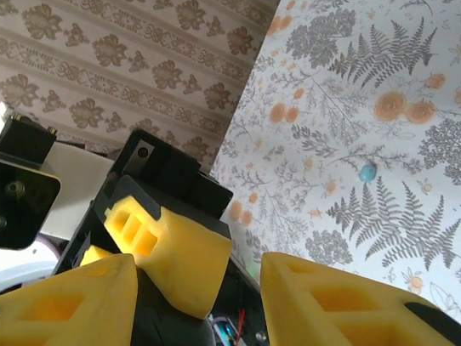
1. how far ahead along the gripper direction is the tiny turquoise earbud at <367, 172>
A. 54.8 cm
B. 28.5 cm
B. 28.5 cm
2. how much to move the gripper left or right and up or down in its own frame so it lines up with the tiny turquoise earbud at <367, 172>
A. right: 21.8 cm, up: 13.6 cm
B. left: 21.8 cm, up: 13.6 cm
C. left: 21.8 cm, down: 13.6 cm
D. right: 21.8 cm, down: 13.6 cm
D. right: 21.8 cm, down: 13.6 cm
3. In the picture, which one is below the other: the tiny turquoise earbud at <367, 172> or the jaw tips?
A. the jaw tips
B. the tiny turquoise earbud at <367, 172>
A. the jaw tips
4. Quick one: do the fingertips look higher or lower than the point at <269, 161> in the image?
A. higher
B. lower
B. lower
